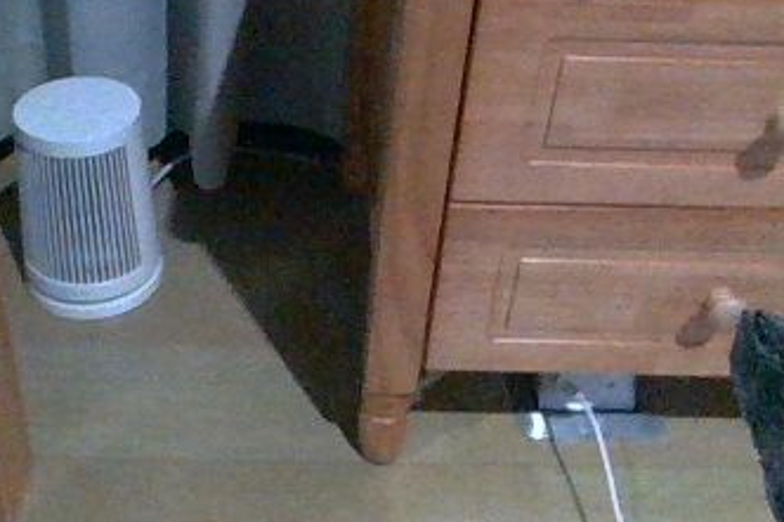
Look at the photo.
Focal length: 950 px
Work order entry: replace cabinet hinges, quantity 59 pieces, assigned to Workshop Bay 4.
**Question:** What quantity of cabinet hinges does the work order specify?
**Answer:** The work order specifies 59 pieces.

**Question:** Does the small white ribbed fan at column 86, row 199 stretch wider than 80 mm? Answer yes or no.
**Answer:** Yes

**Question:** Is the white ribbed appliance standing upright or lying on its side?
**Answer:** The white ribbed appliance is standing upright.

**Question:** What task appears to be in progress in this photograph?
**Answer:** Unclear; possibly reaching for a drawer knob

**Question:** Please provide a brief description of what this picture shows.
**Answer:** The picture shows a wooden piece of furniture with drawers on a light floor, with a white ribbed appliance and pale curtains to its left and cables running out from beneath it.

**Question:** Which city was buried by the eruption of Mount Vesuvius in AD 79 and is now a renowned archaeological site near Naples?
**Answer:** The city was Pompeii.

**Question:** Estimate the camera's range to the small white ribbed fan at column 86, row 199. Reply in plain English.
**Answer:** 811 mm.

